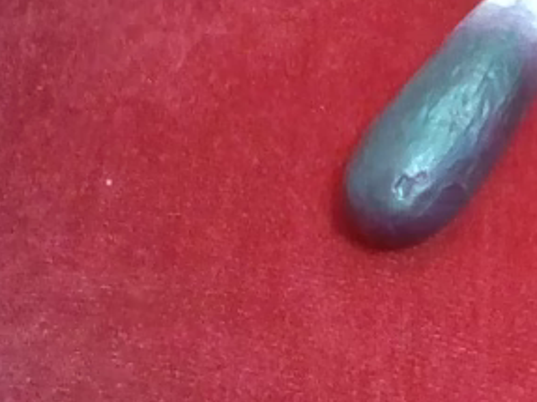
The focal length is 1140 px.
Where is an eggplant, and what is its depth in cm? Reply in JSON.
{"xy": [435, 144], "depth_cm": 39.2}
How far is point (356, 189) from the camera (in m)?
0.40
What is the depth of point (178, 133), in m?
0.46
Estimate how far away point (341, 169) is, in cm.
44.0
